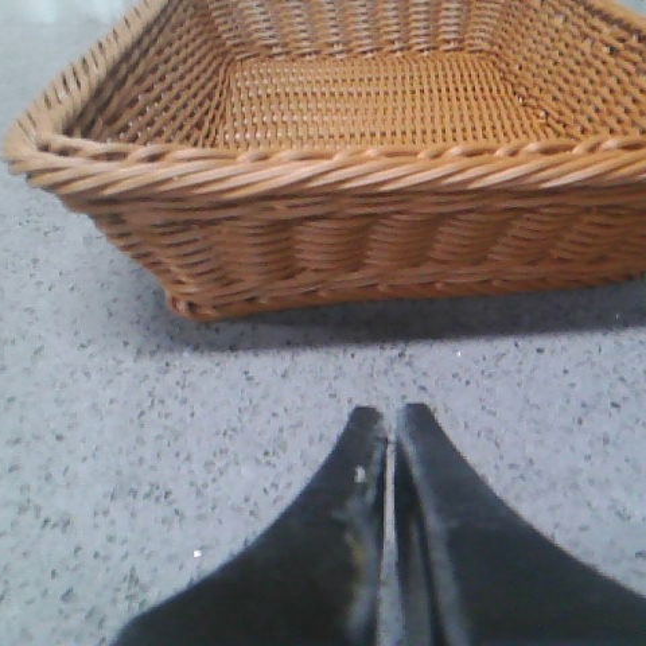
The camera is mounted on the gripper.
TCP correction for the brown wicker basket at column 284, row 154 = Left 2.6 cm, up 4.6 cm.
